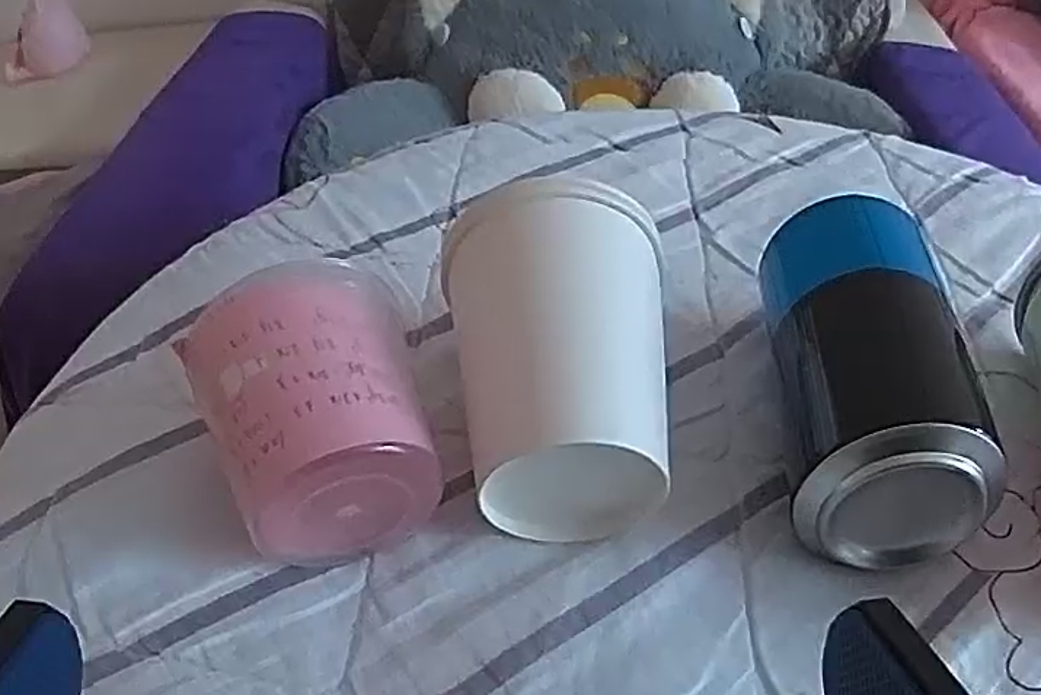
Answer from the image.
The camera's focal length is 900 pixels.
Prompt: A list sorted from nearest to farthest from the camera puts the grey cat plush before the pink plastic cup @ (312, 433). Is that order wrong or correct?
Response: wrong

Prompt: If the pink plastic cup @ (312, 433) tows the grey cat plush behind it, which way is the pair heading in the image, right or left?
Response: left

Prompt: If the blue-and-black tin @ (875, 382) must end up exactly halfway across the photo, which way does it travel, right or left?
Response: left

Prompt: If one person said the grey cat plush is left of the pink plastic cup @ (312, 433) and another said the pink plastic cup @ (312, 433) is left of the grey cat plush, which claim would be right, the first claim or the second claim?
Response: the second claim

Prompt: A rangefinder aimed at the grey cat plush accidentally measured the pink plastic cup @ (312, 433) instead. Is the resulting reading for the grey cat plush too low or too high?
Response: too low

